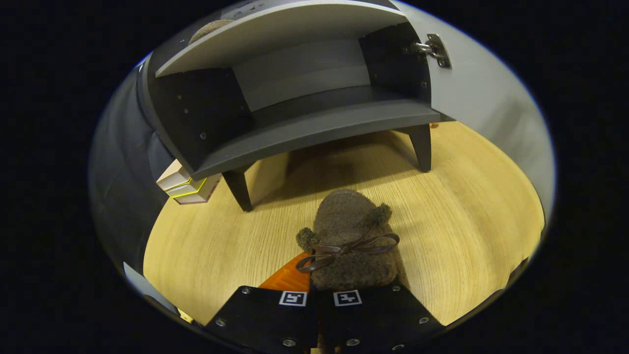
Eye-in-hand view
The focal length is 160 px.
pixel (x=262, y=176) z-depth	0.332 m
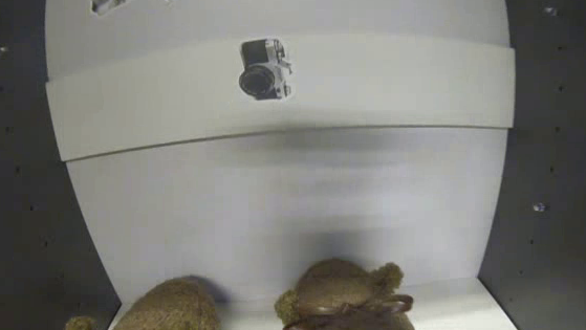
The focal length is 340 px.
pixel (x=225, y=137) z-depth	0.223 m
